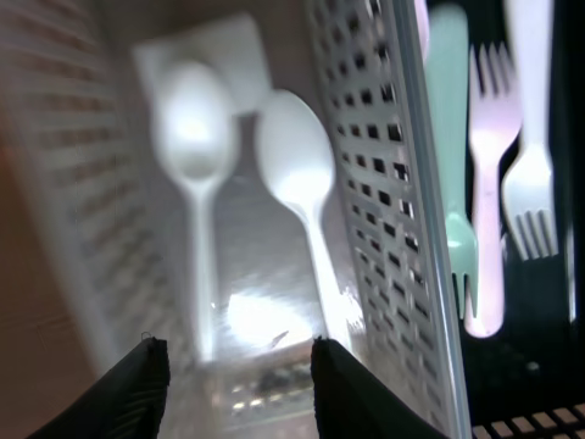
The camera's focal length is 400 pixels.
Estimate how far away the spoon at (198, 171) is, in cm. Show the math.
Actual span ≈ 17.1 cm
Opposite edges: (191, 61), (211, 360)
Span in the image = √((211 − 191)² + (360 − 61)²) = 300 px
Distance = focal length × actual span ÷ span in the image = 400 × 17.1 ÷ 300 = 22.8 cm
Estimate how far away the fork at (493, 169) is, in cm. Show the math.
Actual span ≈ 15.8 cm
Opposite edges: (490, 336), (496, 50)
Span in the image = √((496 − 490)² + (336 − 50)²) = 286 px
Distance = focal length × actual span ÷ span in the image = 400 × 15.8 ÷ 286 = 22.1 cm
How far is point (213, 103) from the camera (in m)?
0.205
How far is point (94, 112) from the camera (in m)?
0.206
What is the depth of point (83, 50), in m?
0.199
